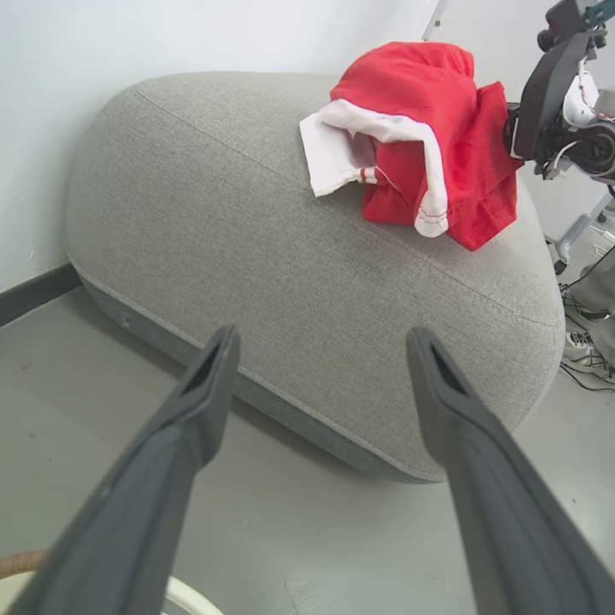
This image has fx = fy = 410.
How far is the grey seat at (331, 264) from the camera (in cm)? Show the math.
Real span: about 55.1 cm
Opposite edges: (92, 125), (546, 390)
Span in pixels = sqrt((546 - 92)^2 + (390 - 125)^2) = 526 px
Depth = focal length * real span / span in pixels = 410 * 55.1 / 526 = 42.9 cm
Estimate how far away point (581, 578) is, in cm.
5.7
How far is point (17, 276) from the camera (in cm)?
51.0
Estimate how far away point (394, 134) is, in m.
0.34
